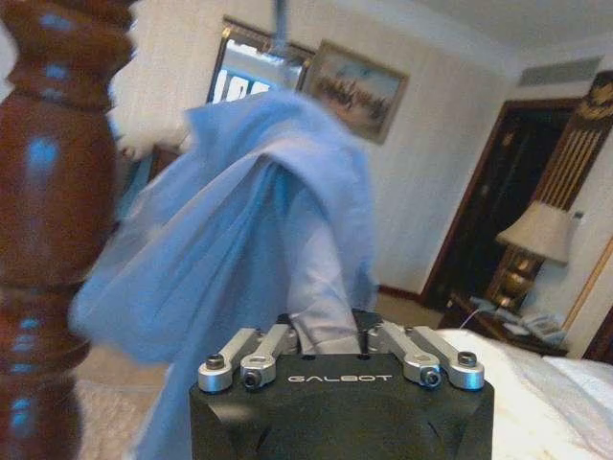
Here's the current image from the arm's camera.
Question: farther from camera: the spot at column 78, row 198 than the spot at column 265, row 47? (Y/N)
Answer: N

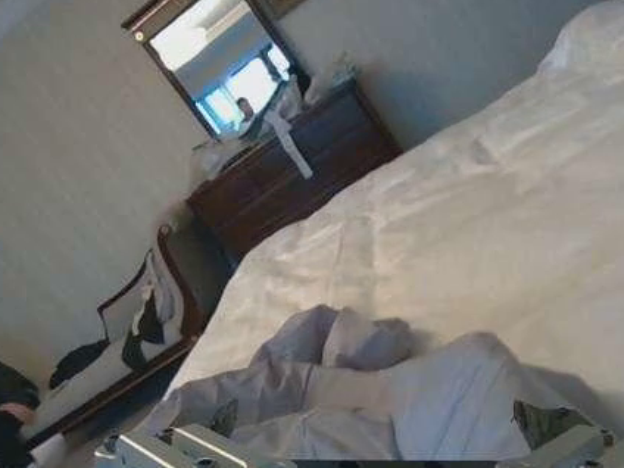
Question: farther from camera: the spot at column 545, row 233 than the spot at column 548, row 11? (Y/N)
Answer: N

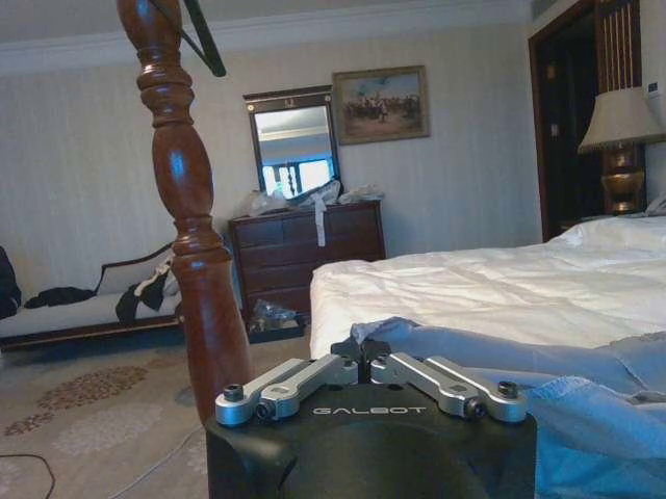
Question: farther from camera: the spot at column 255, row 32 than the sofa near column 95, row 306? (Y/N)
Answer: Y

